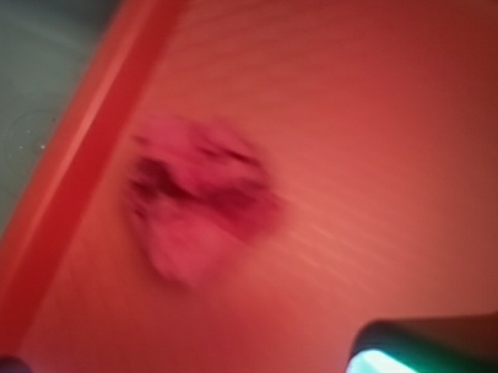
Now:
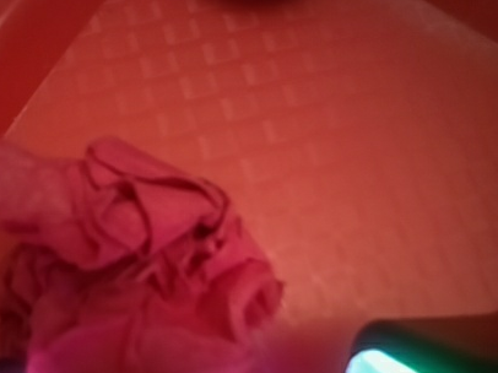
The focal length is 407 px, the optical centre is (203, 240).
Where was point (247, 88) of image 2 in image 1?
[297, 28]
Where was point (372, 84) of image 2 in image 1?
[377, 17]
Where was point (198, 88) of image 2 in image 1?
[267, 31]
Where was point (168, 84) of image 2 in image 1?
[248, 30]
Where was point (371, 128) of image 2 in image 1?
[378, 45]
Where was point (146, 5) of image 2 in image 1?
out of view
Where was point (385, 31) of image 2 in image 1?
out of view
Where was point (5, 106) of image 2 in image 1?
[153, 54]
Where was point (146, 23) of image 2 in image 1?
out of view
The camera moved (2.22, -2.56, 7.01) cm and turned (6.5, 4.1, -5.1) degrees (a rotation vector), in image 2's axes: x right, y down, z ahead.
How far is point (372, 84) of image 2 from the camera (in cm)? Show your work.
Match in image 1: (377, 17)
Lens distortion: too large to triangulate
Estimated depth ≈ 10.6 cm
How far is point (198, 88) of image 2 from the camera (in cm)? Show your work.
Match in image 1: (267, 31)
Lens distortion: small
Corrected for the turn = (267, 31) rotated by (-6.5, -4.1, 5.1) degrees = (250, 93)
Parallax in x = 250 - 198 = 52 px
Pixels from centre = 250 - 203 = 47 px
Depth = (focal length * move right - pixels from centre * move ahead) / parallax = (407 * 2.22 - 47 * 7.01) / 52 = (903.54 - 329.47) / 52 = 574.07 / 52 = 11.0 cm
